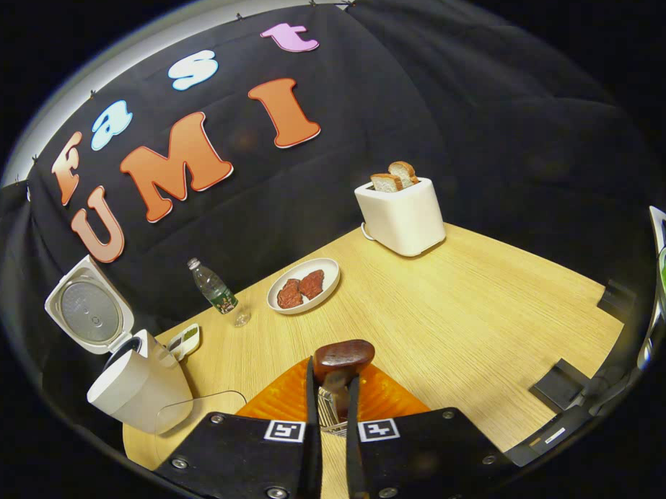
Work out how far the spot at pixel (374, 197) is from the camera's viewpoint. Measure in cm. 44.1 centimeters
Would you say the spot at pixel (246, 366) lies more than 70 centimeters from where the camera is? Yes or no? no
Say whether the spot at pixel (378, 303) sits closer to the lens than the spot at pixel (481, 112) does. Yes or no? yes
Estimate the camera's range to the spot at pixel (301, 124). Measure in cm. 61.9 centimeters
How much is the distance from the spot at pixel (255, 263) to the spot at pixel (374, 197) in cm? 50.0 centimeters
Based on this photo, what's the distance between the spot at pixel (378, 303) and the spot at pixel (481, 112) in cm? 74.0 centimeters
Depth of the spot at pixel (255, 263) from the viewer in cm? 75.5 centimeters
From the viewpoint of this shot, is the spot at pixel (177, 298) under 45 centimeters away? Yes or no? no
